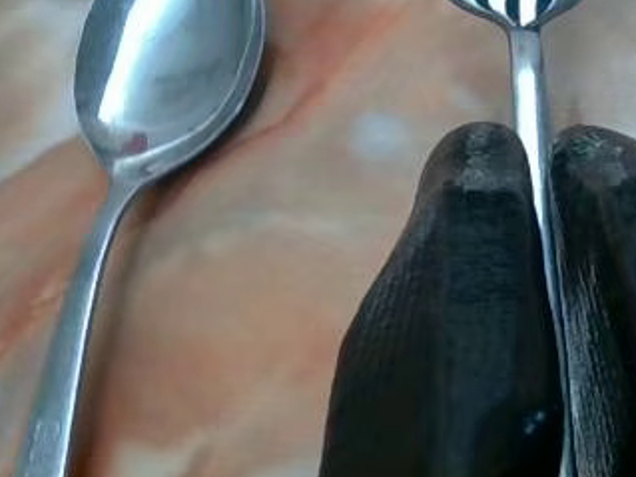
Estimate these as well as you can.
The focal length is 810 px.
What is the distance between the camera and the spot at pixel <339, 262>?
0.133 metres

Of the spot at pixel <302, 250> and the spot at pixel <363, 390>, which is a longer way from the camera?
the spot at pixel <302, 250>

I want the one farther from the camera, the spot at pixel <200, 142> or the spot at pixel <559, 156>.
the spot at pixel <200, 142>

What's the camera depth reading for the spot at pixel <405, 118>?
0.145 metres

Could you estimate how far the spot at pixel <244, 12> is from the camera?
0.155 metres

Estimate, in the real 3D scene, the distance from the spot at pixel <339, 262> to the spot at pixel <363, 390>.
0.069 metres

